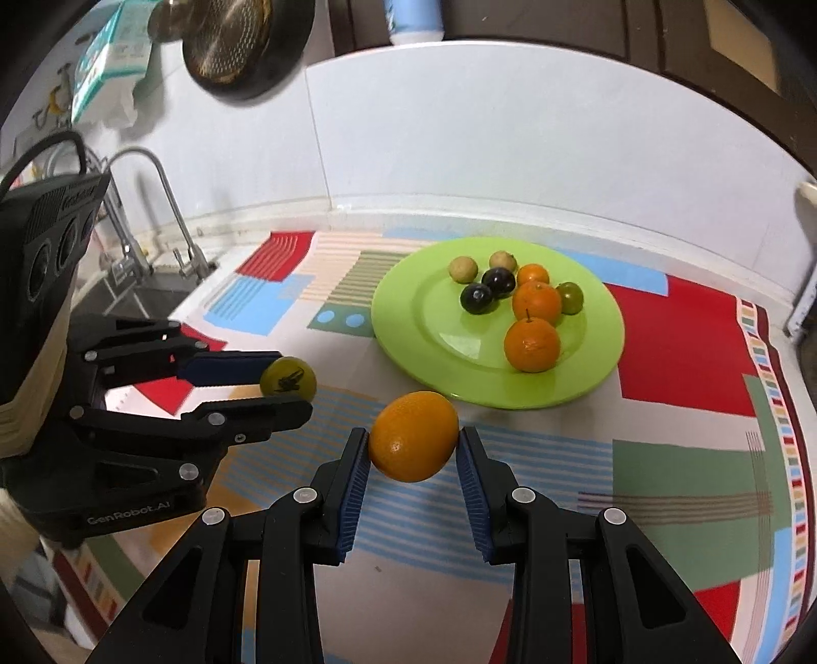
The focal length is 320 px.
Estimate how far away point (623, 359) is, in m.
0.22
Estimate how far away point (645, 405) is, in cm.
19.1
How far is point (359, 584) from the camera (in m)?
0.14
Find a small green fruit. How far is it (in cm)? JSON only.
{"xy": [570, 298], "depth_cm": 24.4}
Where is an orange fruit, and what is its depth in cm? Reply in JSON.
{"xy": [414, 435], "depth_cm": 10.0}
